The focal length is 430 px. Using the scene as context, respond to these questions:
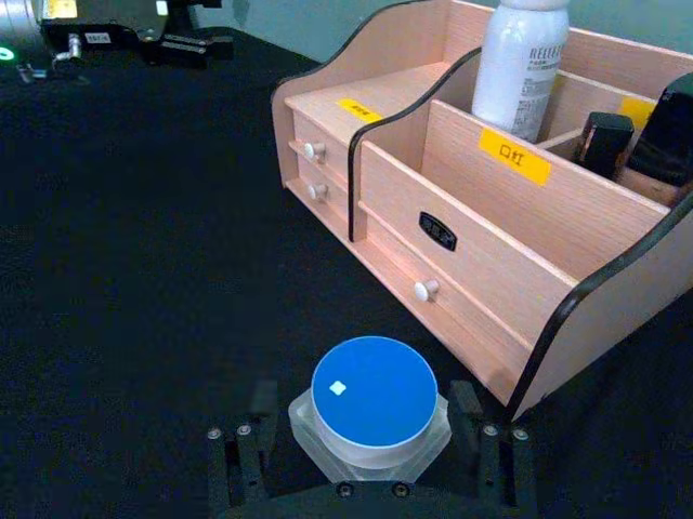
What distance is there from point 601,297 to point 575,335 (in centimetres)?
2.3

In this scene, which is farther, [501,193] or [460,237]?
[501,193]

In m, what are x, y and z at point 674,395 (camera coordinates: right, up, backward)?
(0.182, -0.075, -0.233)

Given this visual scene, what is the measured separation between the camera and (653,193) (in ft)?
0.674

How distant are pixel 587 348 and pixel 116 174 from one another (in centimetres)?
42.8

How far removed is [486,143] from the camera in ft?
0.845

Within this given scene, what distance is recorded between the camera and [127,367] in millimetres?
257

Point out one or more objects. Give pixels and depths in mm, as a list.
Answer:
- jar [366, 438]: 159 mm
- blue lid [375, 395]: 172 mm
- white bottle [524, 65]: 234 mm

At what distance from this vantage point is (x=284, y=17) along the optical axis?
0.708 metres

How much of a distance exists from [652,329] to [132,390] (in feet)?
1.042

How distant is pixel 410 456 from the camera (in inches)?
6.63

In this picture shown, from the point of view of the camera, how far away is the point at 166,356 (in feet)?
0.862

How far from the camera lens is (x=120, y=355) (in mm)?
264

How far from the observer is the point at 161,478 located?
0.685ft

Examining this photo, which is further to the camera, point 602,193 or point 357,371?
point 602,193

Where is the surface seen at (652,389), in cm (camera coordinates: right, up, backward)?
(17.2, -7.3, -23.5)

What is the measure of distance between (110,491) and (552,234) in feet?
0.876

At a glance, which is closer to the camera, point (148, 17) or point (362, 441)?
point (362, 441)
